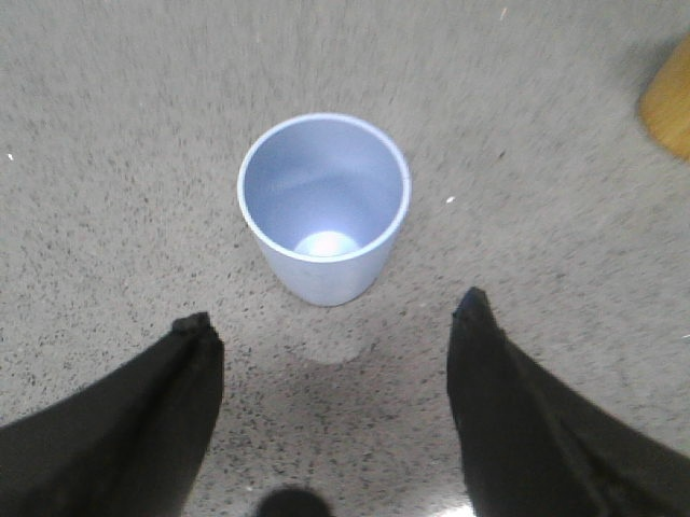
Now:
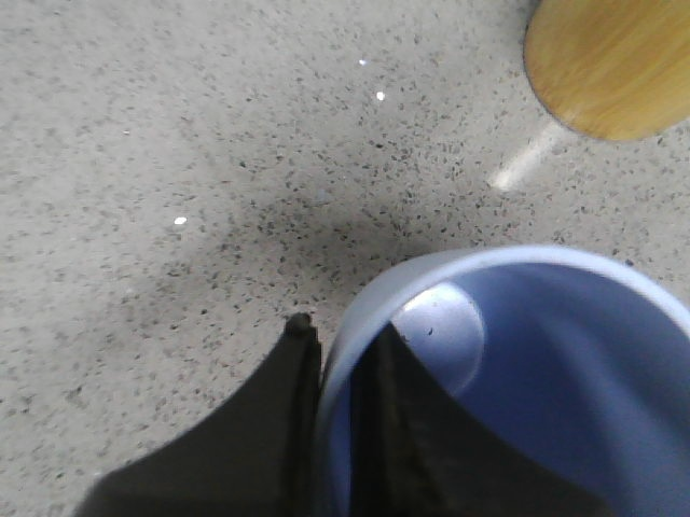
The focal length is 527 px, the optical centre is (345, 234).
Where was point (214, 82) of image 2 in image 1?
[448, 88]
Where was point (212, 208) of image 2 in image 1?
[437, 148]
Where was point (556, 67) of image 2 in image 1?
[663, 108]
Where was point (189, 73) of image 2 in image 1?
[435, 81]
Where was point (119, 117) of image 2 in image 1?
[390, 94]
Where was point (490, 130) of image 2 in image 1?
[615, 144]
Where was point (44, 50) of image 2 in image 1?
[355, 54]
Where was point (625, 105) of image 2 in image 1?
out of view
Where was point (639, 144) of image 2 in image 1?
out of view
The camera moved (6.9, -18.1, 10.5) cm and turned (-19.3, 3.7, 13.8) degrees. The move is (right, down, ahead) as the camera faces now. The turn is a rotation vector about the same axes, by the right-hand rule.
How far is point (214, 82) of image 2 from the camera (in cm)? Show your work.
Match in image 1: (448, 88)
Lens distortion: small
Without the rotation = (448, 88) rotated by (19.3, -3.7, -13.8) degrees = (360, -149)
Parallax in y = -149 - 82 = -231 px
Pixels from centre = -149 - 234 = -383 px
Depth = (focal length · move down - pixels from centre · move ahead) / parallax = (527 · (-18.1) - (-383) · 10.5) / (-231) = (-9538.7 - (-4021.5)) / (-231) = -5517.2 / (-231) = 23.9 cm
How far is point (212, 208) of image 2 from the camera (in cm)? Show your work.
Match in image 1: (437, 148)
Lens distortion: small
Without the rotation = (437, 148) rotated by (19.3, -3.7, -13.8) degrees = (363, -68)
Parallax in y = -68 - 208 = -276 px
Pixels from centre = -68 - 234 = -302 px
Depth = (focal length · move down - pixels from centre · move ahead) / parallax = (527 · (-18.1) - (-302) · 10.5) / (-276) = (-9538.7 - (-3171)) / (-276) = -6367.7 / (-276) = 23.1 cm
